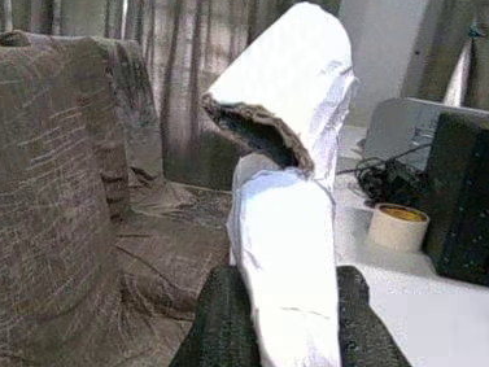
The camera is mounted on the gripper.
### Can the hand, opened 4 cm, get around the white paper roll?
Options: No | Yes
No

